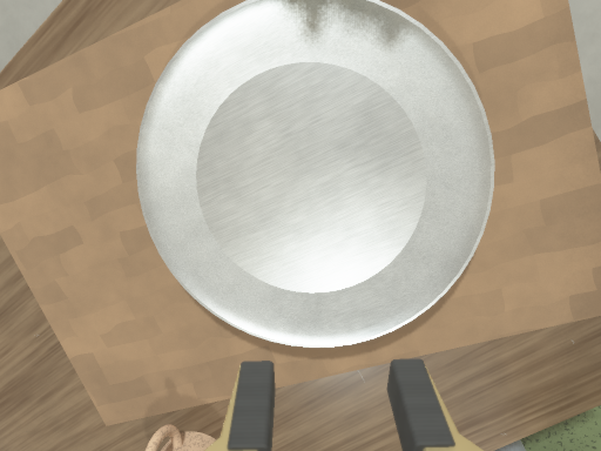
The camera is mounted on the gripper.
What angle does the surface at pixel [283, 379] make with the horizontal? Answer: 0°.
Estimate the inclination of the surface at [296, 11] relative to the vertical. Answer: 67°.
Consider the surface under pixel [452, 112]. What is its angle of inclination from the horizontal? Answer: 20°.
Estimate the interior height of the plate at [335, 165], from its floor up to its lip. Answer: 16 mm.
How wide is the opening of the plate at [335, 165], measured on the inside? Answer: 270 mm.
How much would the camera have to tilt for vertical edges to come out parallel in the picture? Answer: 73°.
